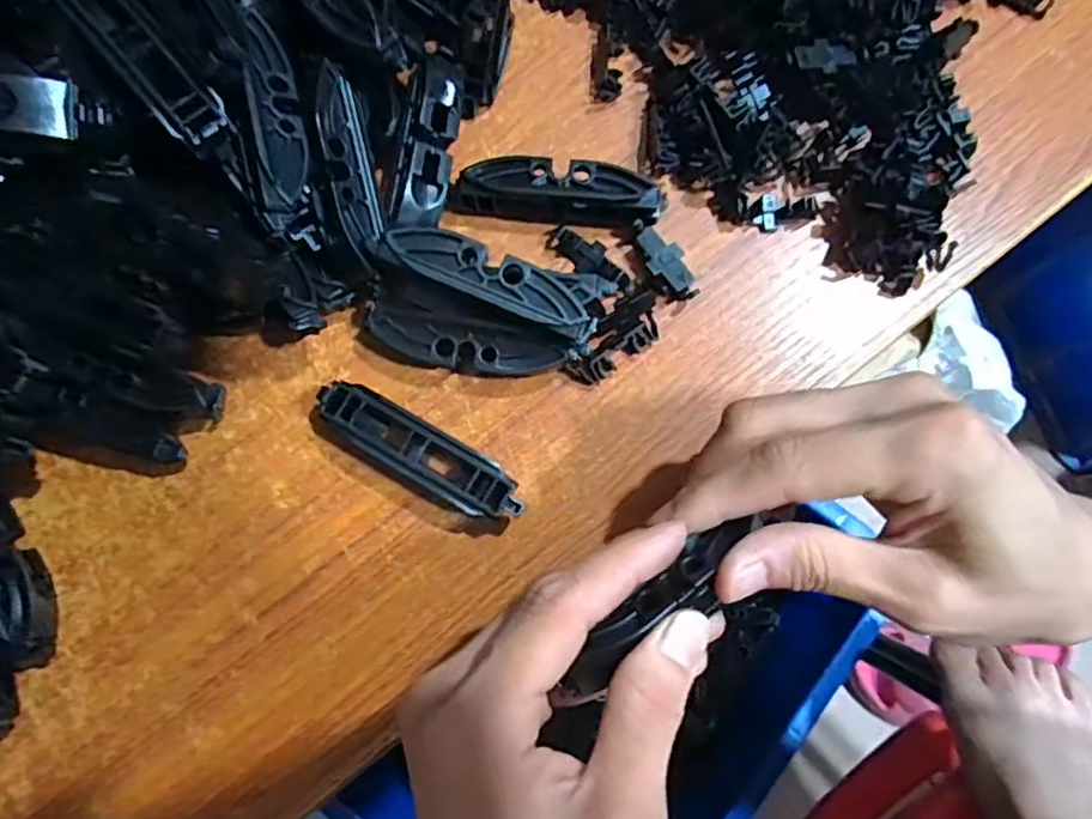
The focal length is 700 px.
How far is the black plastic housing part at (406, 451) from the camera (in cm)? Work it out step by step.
Edge pixels: (316, 394), (520, 514)
Actual size ≈ 8.4 cm
Size in pixels = √((520 − 316)² + (514 − 394)²) = 237 px
Depth = focal length × actual size ÷ size in pixels = 700 × 8.4 ÷ 237 = 24.8 cm
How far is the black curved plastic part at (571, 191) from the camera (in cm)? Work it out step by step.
Edge pixels: (453, 185), (665, 200)
Actual size ≈ 8.1 cm
Size in pixels = √((665 − 453)² + (200 − 185)²) = 213 px
Depth = focal length × actual size ÷ size in pixels = 700 × 8.1 ÷ 213 = 26.6 cm
